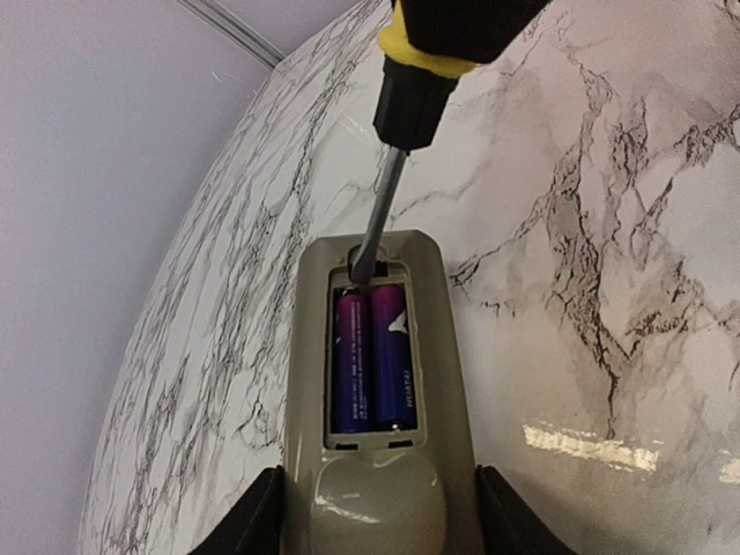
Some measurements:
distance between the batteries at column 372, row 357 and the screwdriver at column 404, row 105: 6 cm
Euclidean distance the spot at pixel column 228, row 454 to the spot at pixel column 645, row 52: 30 cm
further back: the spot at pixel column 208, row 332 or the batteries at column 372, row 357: the spot at pixel column 208, row 332
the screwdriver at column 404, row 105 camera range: 7 cm
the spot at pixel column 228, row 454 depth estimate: 20 cm
